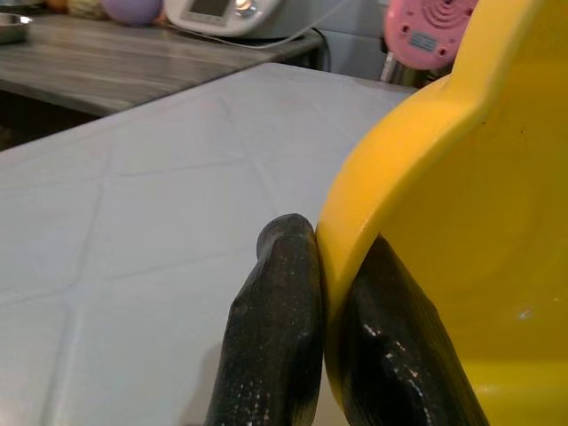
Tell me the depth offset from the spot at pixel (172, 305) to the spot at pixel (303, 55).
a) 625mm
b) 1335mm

a)

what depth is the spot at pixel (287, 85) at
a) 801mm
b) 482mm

b)

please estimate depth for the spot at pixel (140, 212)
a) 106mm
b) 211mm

b)

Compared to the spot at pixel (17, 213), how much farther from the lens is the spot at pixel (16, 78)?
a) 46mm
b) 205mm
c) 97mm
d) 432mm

b)

